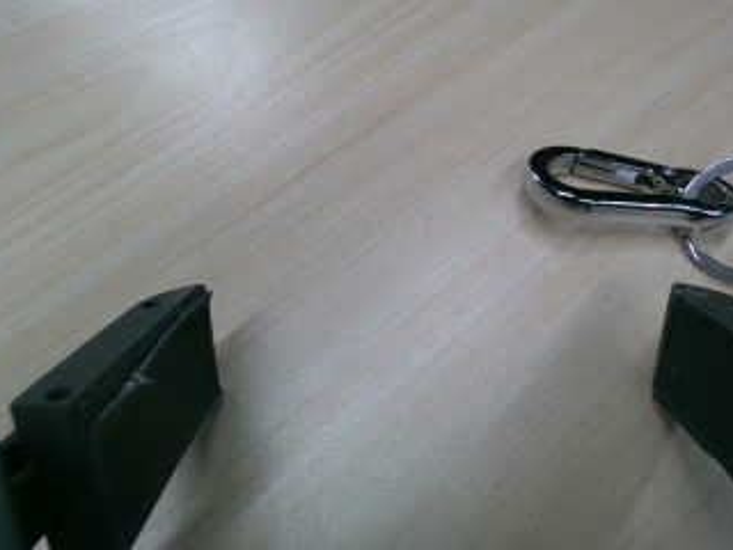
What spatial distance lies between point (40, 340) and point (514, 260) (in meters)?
0.104

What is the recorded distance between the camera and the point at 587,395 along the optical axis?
0.098 meters

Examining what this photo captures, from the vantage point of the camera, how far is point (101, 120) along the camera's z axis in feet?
0.443

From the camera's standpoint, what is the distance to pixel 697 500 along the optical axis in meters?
0.088

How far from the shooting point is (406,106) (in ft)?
0.442

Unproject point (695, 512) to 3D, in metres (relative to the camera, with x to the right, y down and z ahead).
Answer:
(0.060, 0.043, 0.087)

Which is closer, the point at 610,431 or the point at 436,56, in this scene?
the point at 610,431

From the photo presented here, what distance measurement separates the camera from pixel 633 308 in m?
0.106

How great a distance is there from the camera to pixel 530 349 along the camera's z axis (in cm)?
10.2

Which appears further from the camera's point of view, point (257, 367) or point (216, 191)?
point (216, 191)

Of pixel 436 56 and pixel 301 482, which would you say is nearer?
pixel 301 482

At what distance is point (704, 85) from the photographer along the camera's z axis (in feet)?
0.448

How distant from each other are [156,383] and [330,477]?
0.039m

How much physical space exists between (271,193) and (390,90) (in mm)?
46

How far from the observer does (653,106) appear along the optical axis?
0.133 metres

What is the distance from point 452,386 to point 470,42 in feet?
0.342

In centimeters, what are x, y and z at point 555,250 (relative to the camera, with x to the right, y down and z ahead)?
(4.4, -0.6, 11.3)
